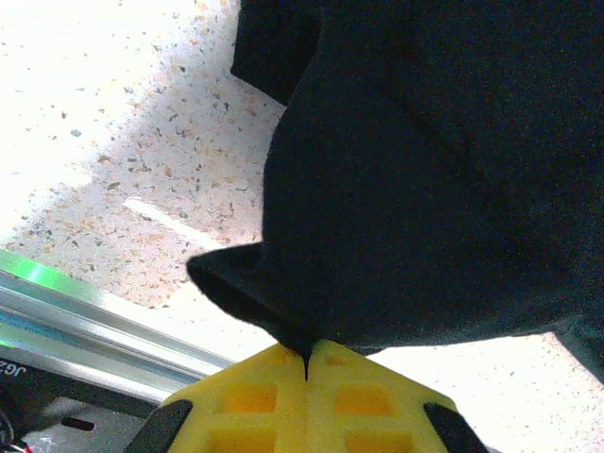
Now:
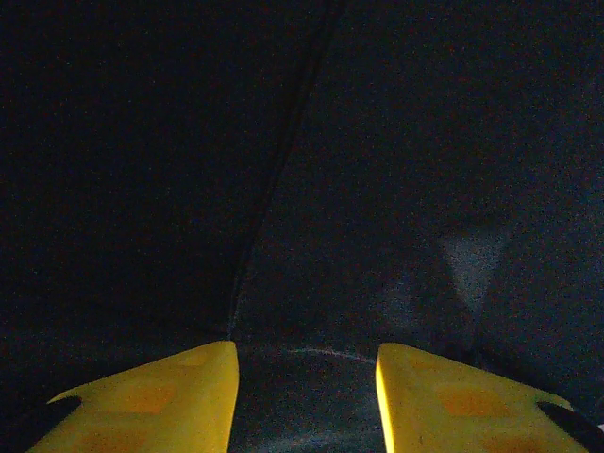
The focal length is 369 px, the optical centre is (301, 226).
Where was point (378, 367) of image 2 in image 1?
on the gripper
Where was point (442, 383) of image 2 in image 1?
on the gripper
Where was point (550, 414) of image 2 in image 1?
on the gripper
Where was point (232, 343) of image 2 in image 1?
on the gripper
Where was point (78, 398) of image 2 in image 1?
on the gripper
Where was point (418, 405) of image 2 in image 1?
on the gripper
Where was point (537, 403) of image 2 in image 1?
on the gripper
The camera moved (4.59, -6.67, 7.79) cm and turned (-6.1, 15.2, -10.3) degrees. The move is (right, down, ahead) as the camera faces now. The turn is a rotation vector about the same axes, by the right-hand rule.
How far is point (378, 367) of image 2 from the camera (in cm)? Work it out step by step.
Same point in image 1: it moves with the camera, so can't triangulate
Estimated depth ≈ 9.1 cm
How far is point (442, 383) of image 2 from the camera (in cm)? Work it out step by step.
Same point in image 1: it moves with the camera, so can't triangulate
Estimated depth ≈ 7.0 cm
